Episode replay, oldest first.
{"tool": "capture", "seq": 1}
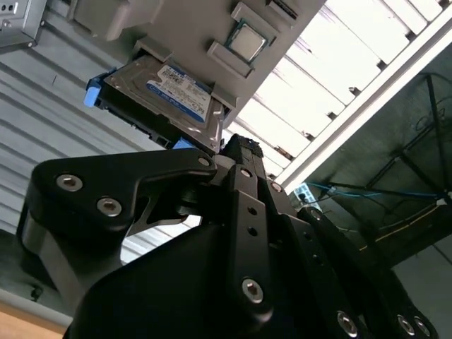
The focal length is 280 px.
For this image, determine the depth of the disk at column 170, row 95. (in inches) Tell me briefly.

9.8 in, roughly.

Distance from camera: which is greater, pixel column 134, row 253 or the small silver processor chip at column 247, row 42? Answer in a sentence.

The farther one is pixel column 134, row 253.

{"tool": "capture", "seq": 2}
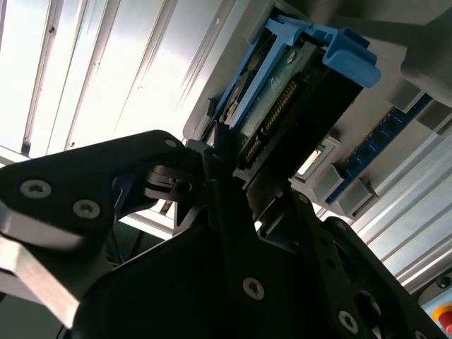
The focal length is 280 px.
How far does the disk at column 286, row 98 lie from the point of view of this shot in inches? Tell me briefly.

4.0 in, roughly.

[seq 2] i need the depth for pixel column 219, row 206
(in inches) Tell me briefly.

Around 3.4 in.

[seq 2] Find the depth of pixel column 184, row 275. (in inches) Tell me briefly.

Roughly 2.7 in from the viewpoint.

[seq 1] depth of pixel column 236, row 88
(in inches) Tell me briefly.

Approximately 13.5 in.

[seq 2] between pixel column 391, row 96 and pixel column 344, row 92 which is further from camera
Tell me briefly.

Looks like pixel column 391, row 96.

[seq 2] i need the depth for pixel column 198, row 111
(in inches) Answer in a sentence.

It's about 10.2 in away.

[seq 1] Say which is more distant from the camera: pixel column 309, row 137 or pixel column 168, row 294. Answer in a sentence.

My answer is pixel column 309, row 137.

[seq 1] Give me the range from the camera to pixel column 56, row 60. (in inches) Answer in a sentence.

I'd say 13.5 in.

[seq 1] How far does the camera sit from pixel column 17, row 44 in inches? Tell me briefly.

Close to 11.8 in.

